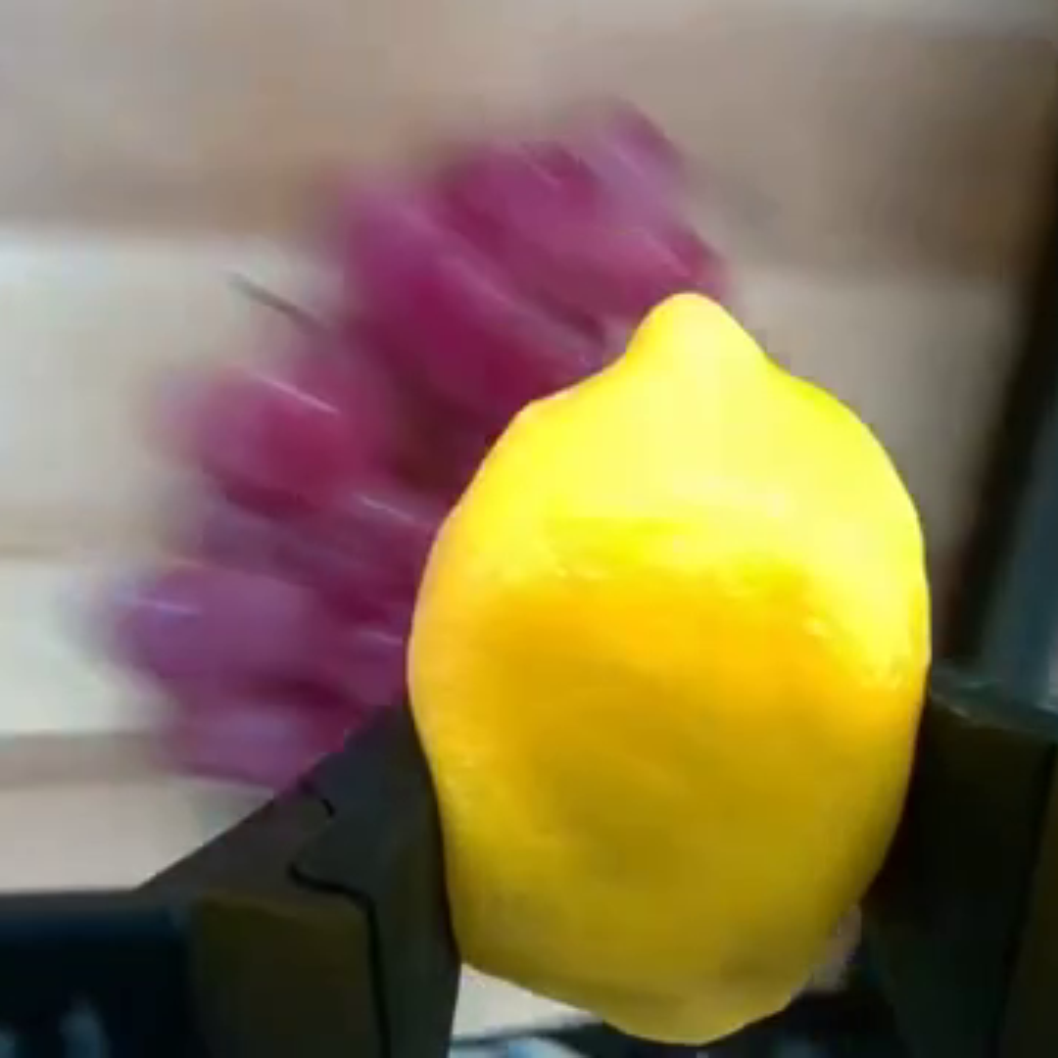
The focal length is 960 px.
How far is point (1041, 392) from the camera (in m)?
0.19
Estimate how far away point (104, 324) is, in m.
0.15
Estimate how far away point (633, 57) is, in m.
0.15
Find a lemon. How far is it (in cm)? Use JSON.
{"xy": [671, 636], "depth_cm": 7.4}
